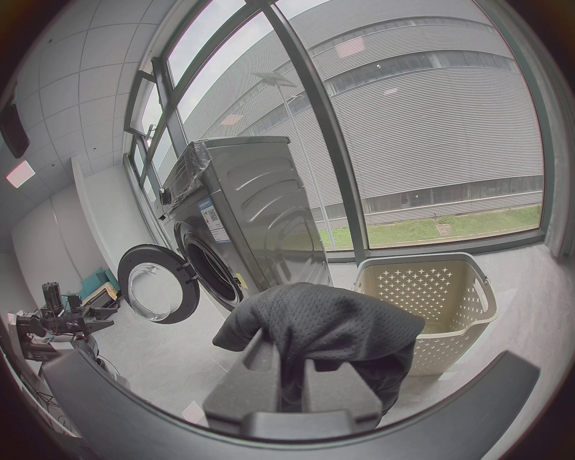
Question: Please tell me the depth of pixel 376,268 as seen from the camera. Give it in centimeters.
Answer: Close to 47.5cm.

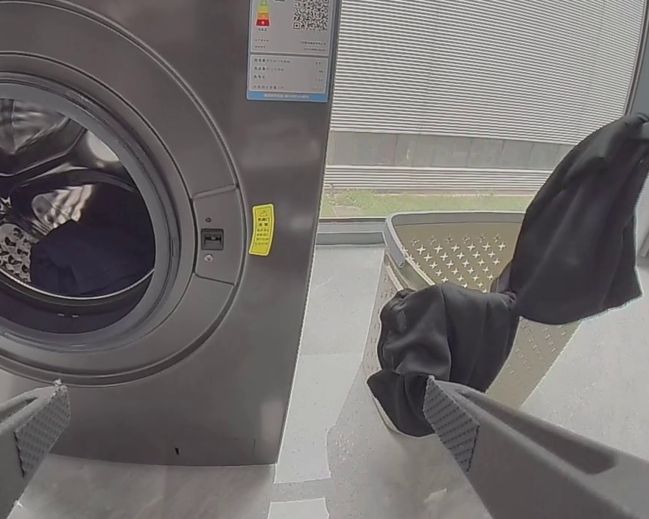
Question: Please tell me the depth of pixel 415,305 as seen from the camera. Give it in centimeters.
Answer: Close to 53.9cm.

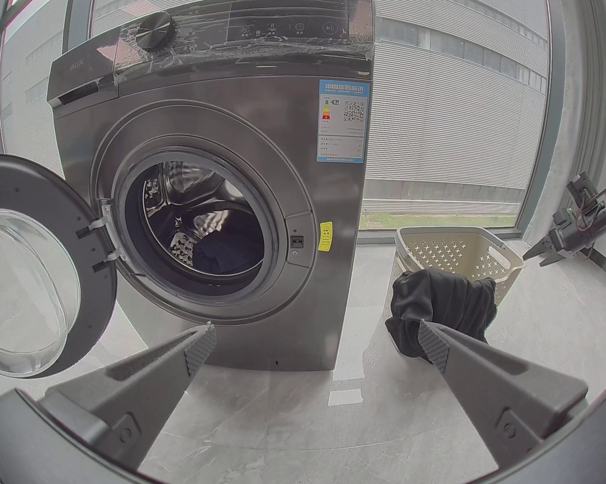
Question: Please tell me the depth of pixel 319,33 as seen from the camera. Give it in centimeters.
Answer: Close to 19.6cm.

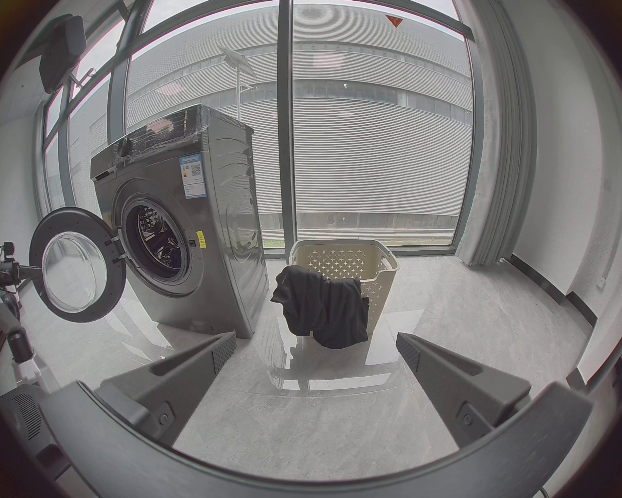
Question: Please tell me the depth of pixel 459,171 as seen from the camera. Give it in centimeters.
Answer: Close to 108.0cm.

